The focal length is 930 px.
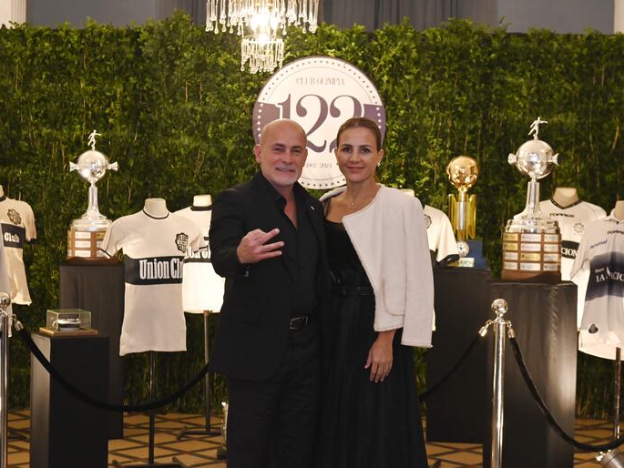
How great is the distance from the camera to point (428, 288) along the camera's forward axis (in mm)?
3224

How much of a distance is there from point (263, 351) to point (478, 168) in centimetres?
381

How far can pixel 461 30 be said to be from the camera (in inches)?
263

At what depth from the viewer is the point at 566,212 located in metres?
6.17

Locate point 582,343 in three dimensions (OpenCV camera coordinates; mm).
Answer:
(1649, 669, 5689)

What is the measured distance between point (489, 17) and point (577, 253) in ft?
20.6

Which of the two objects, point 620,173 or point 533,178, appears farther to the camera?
point 620,173

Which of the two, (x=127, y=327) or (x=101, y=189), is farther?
(x=101, y=189)

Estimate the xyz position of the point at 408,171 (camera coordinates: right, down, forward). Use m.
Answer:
(0.69, -0.45, 6.70)

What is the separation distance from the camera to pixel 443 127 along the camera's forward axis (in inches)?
263

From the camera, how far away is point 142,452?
18.0 ft

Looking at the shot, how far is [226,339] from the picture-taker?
304 cm

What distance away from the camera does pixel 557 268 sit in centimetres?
461

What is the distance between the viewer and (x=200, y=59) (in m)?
6.73

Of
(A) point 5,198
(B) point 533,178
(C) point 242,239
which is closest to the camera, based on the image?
(C) point 242,239

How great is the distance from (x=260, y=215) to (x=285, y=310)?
12.8 inches

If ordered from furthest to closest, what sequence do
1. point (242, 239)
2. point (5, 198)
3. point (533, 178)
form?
point (5, 198)
point (533, 178)
point (242, 239)

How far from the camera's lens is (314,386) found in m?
3.08

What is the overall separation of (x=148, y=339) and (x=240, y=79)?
217 cm

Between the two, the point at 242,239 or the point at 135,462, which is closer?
the point at 242,239

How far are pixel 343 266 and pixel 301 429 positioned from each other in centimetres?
58

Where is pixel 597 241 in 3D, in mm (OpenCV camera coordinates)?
(1688, 46, 5525)

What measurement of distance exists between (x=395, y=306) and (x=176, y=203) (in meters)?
3.77
